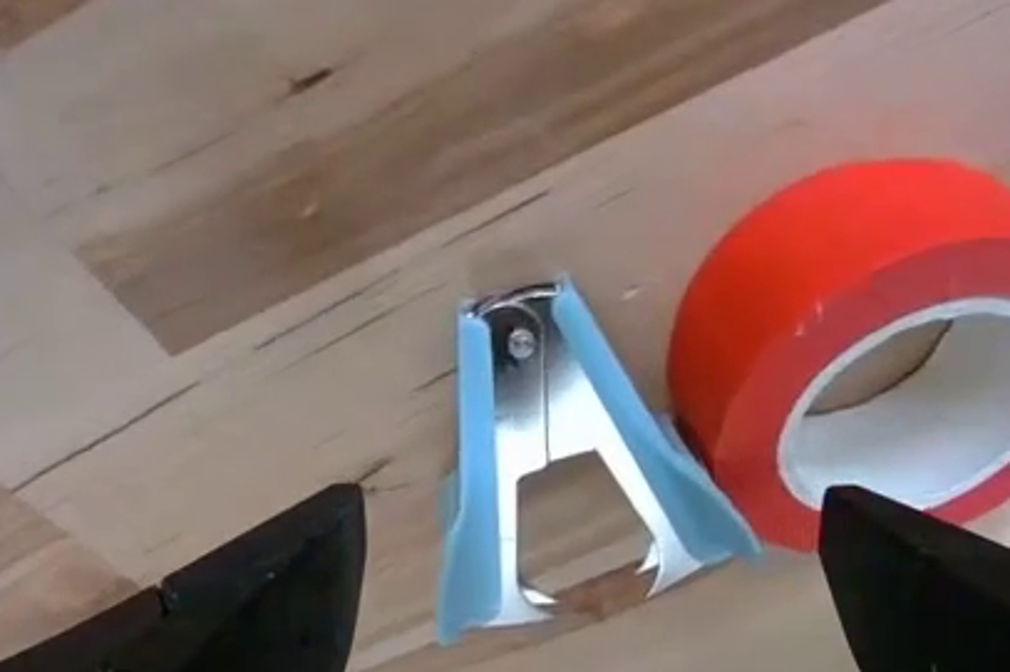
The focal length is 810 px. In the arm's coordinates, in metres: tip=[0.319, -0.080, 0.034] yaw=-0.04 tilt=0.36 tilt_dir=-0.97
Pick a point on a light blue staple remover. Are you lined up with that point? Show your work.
Light blue staple remover: at (549, 402)
Going straight down, the gripper lands at: (550, 425)
Offset right in the image ≈ 0.001 m
Offset up in the image ≈ 0.004 m
Image right, in the arm's axes = (cos(yaw), sin(yaw)) = (cos(-0.04), sin(-0.04)) = (0.999, -0.040)
Image up, in the arm's axes = (-sin(yaw), cos(yaw)) = (0.040, 0.999)
Move = offset right * image right + offset up * image up = 0.001 * (0.999, -0.040) + 0.004 * (0.040, 0.999) = (0.001, 0.004) m
Goal = tip + move = (0.319, -0.080) + (0.001, 0.004) = (0.320, -0.076) m
Length of the move = sqrt(0.001^2 + 0.004^2) = 0.004 m
Lined up (within 0.02 m)? 0.004 < 0.02, so yes
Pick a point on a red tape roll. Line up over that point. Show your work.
Red tape roll: at (897, 246)
Going straight down, the gripper lands at: (550, 425)
Offset right in the image ≈ 0.043 m
Offset up in the image ≈ 0.034 m
Image right, in the arm's axes = (cos(yaw), sin(yaw)) = (cos(-0.04), sin(-0.04)) = (0.999, -0.040)
Image up, in the arm's axes = (-sin(yaw), cos(yaw)) = (0.040, 0.999)
Move = offset right * image right + offset up * image up = 0.043 * (0.999, -0.040) + 0.034 * (0.040, 0.999) = (0.044, 0.032) m
Goal = tip + move = (0.319, -0.080) + (0.044, 0.032) = (0.363, -0.048) m
Length of the move = sqrt(0.044^2 + 0.032^2) = 0.054 m
Lined up before moving (within 0.02 m)? 0.054 >= 0.02, so no
